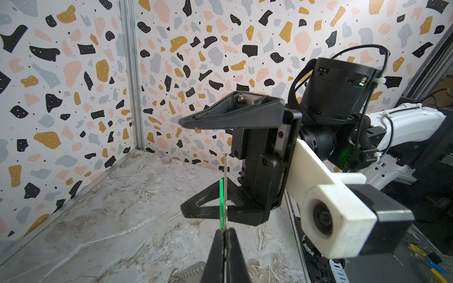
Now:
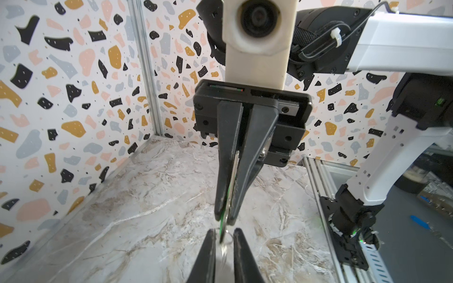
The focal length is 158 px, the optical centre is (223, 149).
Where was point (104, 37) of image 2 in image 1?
[93, 51]
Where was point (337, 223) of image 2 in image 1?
[309, 243]
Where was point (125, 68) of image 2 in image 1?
[112, 82]
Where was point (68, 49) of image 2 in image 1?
[53, 60]
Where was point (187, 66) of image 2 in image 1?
[176, 86]
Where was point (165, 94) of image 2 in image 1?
[151, 109]
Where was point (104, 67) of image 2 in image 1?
[90, 79]
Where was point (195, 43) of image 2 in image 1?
[185, 66]
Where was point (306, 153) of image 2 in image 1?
hidden
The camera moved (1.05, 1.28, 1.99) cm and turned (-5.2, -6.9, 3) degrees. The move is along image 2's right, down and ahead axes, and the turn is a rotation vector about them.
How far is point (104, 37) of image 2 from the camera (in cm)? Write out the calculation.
Match in image 1: (93, 51)
Lens distortion: small, but non-square pixels can throw off triangulation
Estimated depth ≈ 48.2 cm
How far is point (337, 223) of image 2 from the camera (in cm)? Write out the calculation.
Match in image 1: (309, 243)
Lens distortion: small, but non-square pixels can throw off triangulation
Estimated depth ≈ 45.0 cm
